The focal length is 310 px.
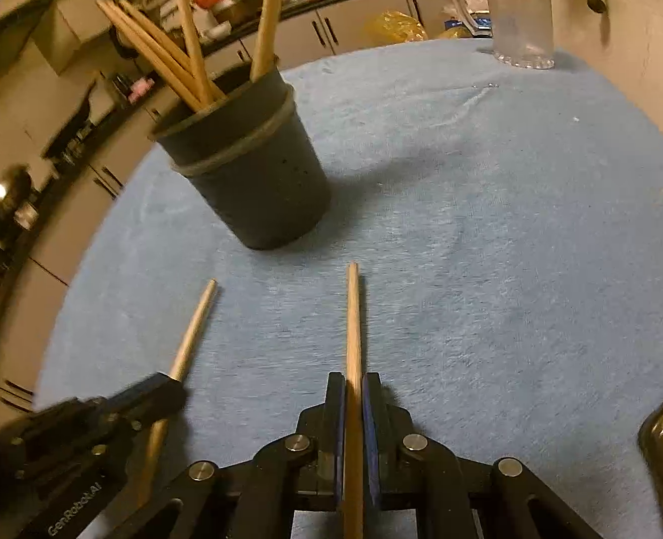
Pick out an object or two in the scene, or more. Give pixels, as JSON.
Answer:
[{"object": "clear glass mug", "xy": [520, 10]}]

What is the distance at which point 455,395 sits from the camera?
11.0 centimetres

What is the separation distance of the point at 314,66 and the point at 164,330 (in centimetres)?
41.6

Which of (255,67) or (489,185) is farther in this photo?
(489,185)

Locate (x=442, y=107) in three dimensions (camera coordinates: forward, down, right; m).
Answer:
(0.227, -0.142, 0.092)

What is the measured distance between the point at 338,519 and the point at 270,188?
161 mm

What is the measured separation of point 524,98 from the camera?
8.13 inches

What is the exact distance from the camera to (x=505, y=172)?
0.542 feet

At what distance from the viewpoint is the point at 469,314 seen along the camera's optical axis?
0.127 metres

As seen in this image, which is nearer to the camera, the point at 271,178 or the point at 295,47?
the point at 271,178

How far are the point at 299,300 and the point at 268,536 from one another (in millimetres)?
126

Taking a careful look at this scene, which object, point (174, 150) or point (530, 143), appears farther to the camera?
point (530, 143)

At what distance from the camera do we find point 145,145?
1.033 meters

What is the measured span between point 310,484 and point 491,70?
37.7 cm

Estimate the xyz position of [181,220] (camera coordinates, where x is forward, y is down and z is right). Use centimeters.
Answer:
(26.1, -4.8, -13.9)

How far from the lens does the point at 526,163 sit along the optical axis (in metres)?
0.164

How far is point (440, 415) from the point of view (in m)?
0.107

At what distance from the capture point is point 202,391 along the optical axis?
0.499 feet
